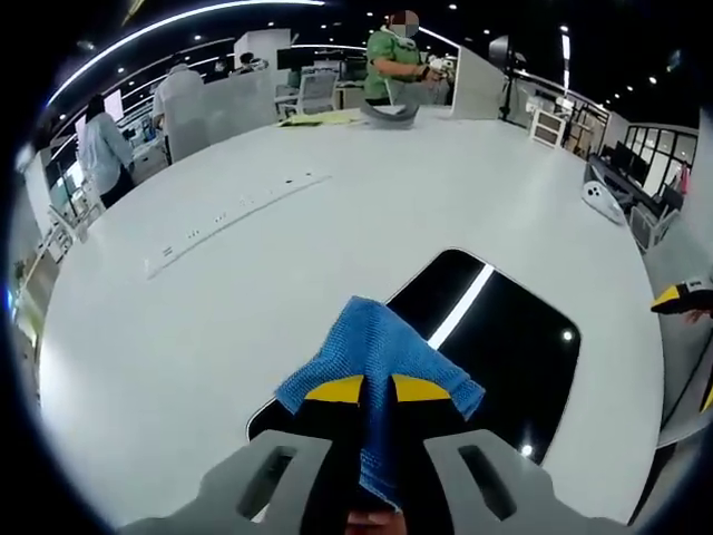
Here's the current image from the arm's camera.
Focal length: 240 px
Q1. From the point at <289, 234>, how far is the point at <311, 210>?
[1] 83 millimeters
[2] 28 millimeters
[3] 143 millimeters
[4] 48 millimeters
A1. 4

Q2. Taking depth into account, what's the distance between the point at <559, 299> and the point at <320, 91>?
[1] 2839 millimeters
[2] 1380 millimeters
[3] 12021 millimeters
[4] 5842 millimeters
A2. 1

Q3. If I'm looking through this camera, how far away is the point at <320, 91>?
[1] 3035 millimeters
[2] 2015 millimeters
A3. 2

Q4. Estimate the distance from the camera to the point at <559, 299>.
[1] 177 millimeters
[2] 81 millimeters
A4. 1

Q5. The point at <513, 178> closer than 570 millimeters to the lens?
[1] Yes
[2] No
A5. 1

